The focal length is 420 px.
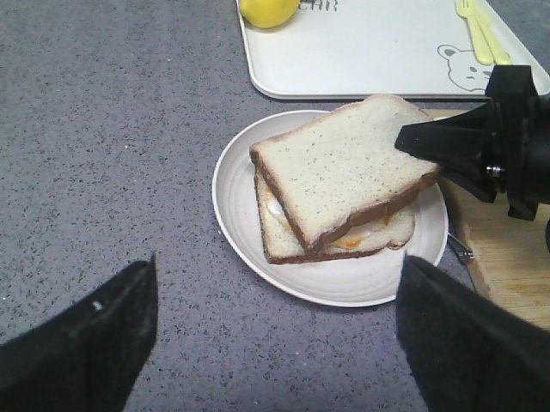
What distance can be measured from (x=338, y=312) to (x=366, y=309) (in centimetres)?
2.3

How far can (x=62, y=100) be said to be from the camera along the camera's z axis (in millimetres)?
404

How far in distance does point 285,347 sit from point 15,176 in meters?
0.255

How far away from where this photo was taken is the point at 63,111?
1.302ft

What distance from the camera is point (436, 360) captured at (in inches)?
3.51

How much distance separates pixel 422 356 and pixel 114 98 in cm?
39.5

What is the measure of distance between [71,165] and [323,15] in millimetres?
371

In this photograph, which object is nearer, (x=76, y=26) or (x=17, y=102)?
(x=17, y=102)

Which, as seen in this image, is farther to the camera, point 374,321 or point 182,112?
point 182,112

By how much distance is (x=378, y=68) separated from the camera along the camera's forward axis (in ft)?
1.658

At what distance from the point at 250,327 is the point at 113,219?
13.8cm

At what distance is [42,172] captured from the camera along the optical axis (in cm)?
35.3

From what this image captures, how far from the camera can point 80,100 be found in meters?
0.408

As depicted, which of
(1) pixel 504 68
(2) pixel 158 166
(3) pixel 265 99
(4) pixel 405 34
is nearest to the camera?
(1) pixel 504 68

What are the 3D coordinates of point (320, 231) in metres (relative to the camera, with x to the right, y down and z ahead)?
(0.032, 0.031, 0.294)

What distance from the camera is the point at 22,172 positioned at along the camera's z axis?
0.350 meters

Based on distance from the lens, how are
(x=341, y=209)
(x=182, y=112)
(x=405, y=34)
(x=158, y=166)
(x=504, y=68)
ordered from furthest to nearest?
(x=405, y=34) → (x=182, y=112) → (x=158, y=166) → (x=341, y=209) → (x=504, y=68)

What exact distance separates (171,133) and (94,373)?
1.112 ft

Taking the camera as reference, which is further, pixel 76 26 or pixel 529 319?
pixel 76 26

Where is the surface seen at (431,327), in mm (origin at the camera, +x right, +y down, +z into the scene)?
(33, 30, 91)

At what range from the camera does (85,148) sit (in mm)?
373

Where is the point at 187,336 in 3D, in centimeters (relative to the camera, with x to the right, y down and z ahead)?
(-6.0, 10.2, 28.8)

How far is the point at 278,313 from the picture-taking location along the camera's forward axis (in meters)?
0.309
